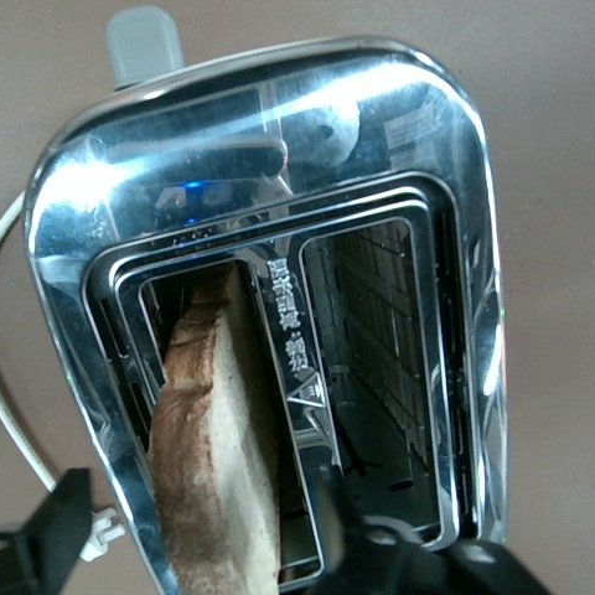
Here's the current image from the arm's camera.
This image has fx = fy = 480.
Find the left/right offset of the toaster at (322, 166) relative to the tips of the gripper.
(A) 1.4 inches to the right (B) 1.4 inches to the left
(A) 1.4 inches to the right
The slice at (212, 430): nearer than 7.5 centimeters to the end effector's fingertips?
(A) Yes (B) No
(A) Yes
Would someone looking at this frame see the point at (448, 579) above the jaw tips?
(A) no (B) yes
(A) no
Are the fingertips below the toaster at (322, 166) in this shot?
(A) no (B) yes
(B) yes
